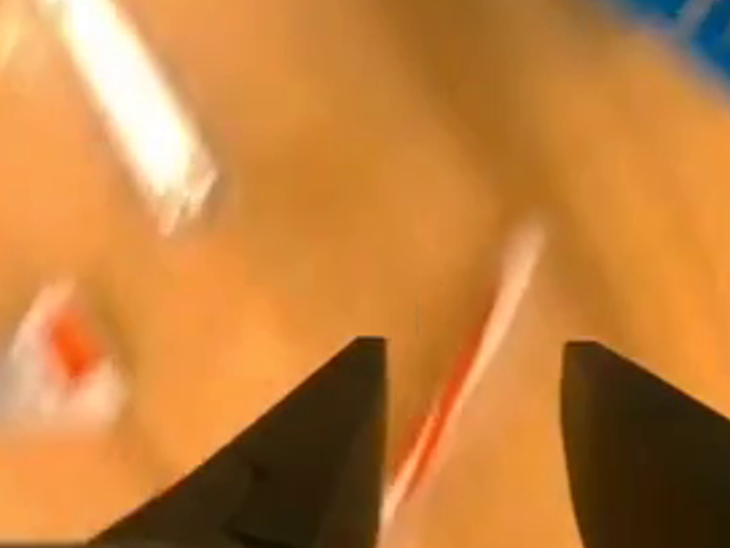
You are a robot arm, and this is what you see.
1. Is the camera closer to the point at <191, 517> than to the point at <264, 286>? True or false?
true
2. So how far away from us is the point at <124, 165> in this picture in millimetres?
approximately 231 millimeters
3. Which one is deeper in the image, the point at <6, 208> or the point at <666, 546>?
the point at <6, 208>
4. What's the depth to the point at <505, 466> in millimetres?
approximately 264 millimeters
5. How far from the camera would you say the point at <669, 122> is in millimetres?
approximately 242 millimeters
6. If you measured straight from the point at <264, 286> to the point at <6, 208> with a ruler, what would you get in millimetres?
approximately 70 millimeters
